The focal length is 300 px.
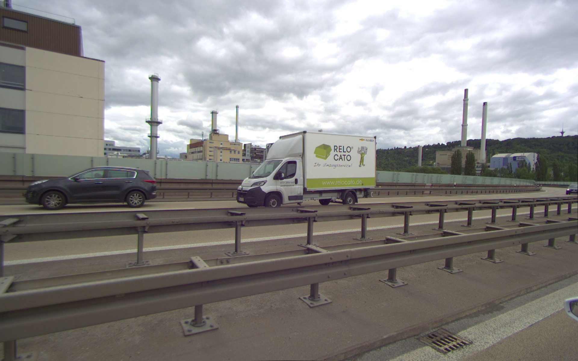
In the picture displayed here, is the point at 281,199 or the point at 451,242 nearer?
the point at 451,242

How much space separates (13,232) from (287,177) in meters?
9.45

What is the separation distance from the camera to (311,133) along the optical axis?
536 inches

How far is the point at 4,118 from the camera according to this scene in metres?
30.4

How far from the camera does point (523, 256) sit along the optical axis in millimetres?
5666

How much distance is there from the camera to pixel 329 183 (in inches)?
514

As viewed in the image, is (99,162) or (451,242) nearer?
(451,242)

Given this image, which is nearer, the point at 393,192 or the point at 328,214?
the point at 328,214

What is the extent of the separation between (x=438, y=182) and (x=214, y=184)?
86.5 ft

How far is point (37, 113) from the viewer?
29.1 meters

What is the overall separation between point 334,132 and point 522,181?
195ft

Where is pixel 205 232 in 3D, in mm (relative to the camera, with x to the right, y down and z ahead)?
(-1876, 1057, 6498)

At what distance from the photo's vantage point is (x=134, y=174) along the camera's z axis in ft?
41.5

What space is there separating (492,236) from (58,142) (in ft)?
122

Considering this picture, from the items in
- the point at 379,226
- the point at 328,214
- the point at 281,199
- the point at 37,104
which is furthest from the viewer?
the point at 37,104

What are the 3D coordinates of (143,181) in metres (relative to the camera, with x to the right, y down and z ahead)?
(-6.17, -0.05, 12.35)

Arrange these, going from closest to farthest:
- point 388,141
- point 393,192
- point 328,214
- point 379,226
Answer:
1. point 328,214
2. point 379,226
3. point 388,141
4. point 393,192

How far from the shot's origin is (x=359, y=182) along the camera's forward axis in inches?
555

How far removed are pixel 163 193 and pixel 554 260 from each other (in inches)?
504

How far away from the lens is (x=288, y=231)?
22.0ft

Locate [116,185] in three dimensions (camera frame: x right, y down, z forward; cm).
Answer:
(-701, 9, 1184)

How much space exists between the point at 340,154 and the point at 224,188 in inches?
307

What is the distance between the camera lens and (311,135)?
13.6m
